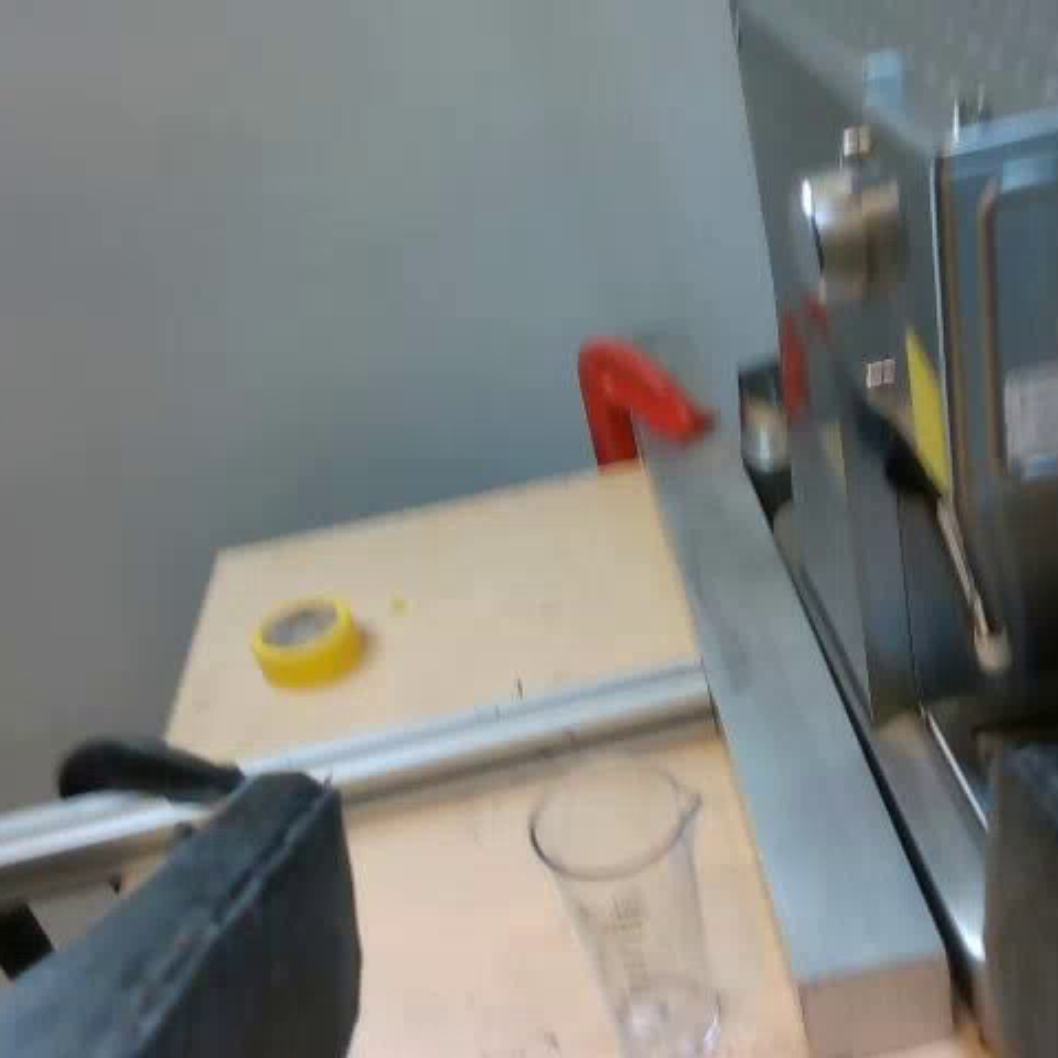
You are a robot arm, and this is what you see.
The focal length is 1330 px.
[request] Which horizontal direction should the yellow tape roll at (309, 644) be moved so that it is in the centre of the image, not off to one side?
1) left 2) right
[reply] 2)
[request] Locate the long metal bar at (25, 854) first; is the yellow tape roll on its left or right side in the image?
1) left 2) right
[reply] 2)
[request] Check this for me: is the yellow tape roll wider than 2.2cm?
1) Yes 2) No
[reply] 1)
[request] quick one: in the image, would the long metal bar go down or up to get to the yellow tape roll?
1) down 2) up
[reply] 2)
